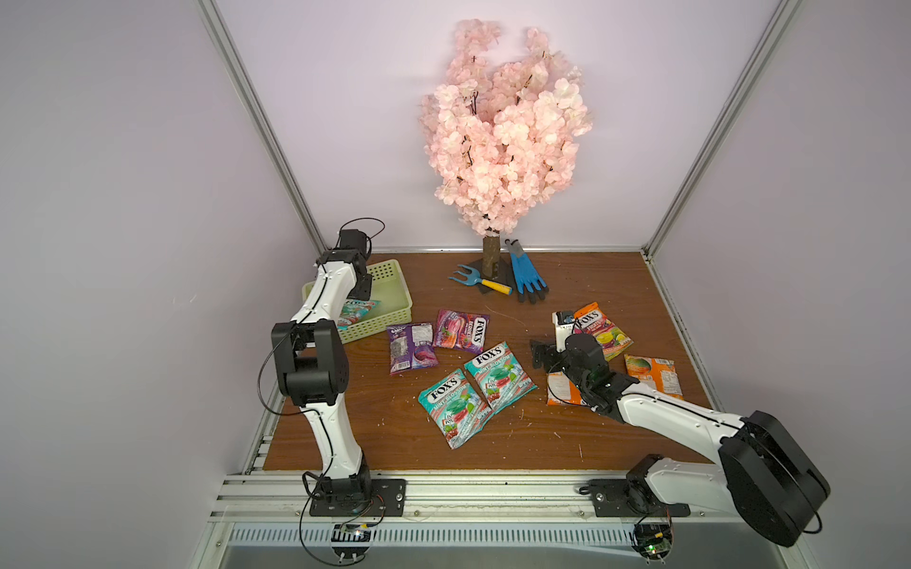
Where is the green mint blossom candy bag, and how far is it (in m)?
(500, 379), 0.908 m
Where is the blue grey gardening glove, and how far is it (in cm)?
(527, 281), 111.5 cm
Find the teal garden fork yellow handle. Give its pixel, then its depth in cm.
(471, 280), 113.5 cm
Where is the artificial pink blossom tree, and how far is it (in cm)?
(504, 127), 66.2 cm
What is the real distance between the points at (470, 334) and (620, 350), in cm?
42.4
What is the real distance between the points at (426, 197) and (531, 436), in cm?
61.8
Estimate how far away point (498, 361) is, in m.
0.935
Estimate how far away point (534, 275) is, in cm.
113.4
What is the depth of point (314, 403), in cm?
55.8
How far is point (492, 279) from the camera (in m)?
1.133
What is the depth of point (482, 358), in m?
0.941
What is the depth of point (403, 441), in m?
0.831
